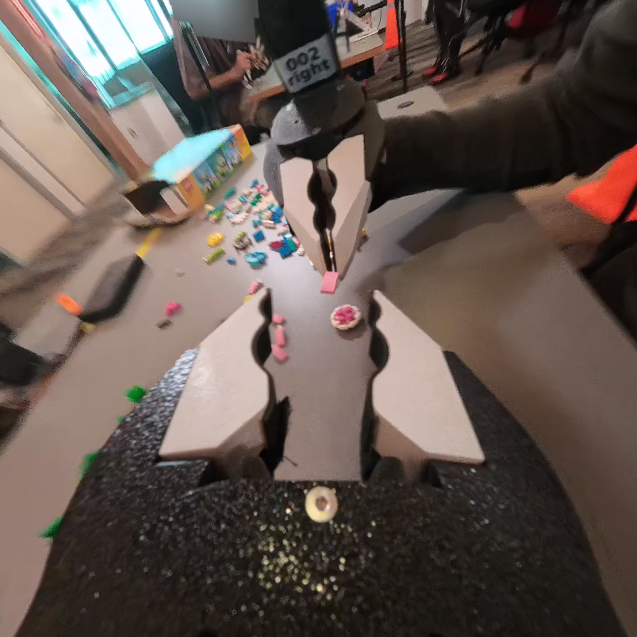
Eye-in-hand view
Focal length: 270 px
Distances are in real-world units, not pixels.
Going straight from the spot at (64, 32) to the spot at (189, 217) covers 238.9 inches.
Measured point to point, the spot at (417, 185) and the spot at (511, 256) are 4.7 inches apart.
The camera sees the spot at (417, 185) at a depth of 11.4 inches.
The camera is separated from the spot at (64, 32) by 149.7 inches.
